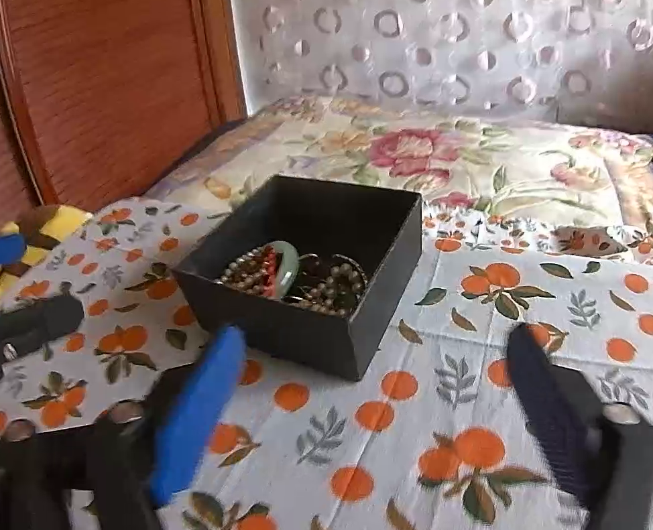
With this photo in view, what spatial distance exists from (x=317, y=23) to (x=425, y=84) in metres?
0.660

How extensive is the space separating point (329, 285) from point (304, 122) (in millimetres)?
1112

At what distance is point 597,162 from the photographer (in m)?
0.924

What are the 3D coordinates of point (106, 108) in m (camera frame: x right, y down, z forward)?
(-0.588, -0.389, 0.917)

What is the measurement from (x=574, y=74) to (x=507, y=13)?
0.443 meters

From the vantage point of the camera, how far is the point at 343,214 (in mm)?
316

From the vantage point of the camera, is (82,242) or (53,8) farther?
(53,8)

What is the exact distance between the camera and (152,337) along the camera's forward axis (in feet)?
0.945

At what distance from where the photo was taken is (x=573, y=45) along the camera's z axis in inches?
57.98

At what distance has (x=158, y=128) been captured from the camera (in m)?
1.111

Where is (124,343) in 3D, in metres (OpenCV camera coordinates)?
(-0.155, 0.062, 0.286)

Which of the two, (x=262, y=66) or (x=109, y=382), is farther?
(x=262, y=66)

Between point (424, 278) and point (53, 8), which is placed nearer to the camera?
point (424, 278)

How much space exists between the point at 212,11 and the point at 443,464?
1453 millimetres

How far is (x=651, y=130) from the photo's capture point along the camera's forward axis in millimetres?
1497

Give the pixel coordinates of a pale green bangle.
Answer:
[287,271]

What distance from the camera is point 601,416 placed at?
0.066 meters

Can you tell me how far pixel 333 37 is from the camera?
75.55 inches
